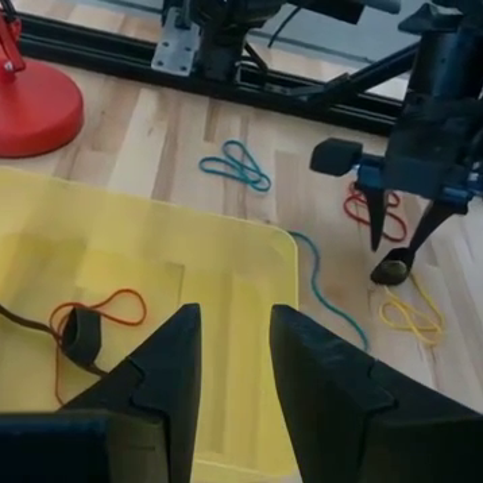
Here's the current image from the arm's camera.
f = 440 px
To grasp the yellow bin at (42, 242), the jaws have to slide left.
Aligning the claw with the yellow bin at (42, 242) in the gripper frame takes 6 in to the left and 3 in down.
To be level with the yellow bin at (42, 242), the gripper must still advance 10 in.
